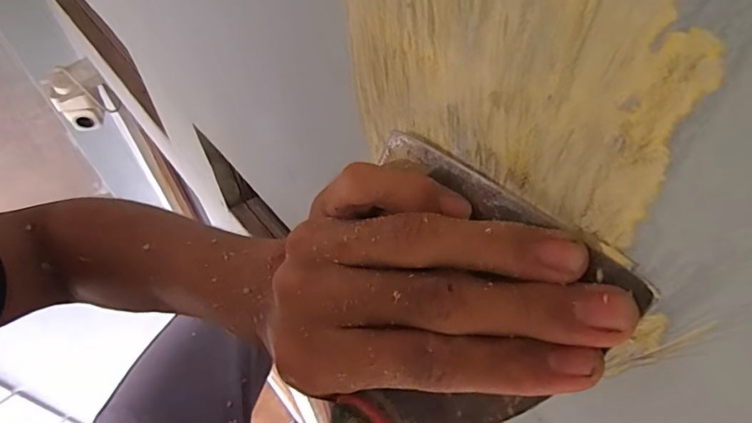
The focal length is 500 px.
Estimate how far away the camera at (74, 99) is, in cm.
98.0
